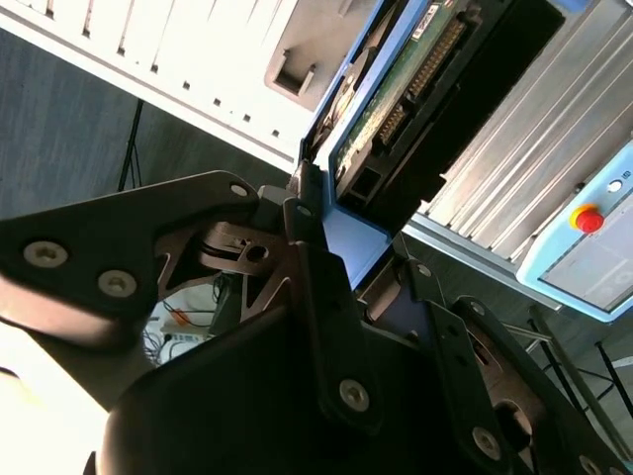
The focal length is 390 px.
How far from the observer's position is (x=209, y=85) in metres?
0.468

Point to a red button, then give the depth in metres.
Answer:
[588, 219], 0.488 metres

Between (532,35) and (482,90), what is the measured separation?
0.017 meters

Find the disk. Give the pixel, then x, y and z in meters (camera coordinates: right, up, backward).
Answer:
[396, 89], at (0.025, 0.045, -0.120)

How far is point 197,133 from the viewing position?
4.299ft

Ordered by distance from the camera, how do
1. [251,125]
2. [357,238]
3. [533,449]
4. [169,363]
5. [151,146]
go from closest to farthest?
1. [169,363]
2. [533,449]
3. [357,238]
4. [251,125]
5. [151,146]

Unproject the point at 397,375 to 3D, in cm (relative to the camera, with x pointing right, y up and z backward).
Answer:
(1.7, -3.0, -8.3)

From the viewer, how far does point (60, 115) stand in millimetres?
1286

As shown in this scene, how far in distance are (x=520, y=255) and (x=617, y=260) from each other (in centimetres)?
12.9

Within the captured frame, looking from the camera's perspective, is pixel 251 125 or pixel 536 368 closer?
pixel 536 368

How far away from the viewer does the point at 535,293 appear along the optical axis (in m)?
0.619

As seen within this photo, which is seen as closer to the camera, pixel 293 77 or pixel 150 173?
pixel 293 77

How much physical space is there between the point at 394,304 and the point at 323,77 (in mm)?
390

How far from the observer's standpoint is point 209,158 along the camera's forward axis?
4.460ft

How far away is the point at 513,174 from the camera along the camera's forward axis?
52.3 cm

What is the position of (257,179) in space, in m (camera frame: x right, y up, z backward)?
(-0.206, 0.199, -1.401)

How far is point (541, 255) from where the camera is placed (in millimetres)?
538

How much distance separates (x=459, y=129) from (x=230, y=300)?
4.016 ft

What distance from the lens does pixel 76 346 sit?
66 millimetres
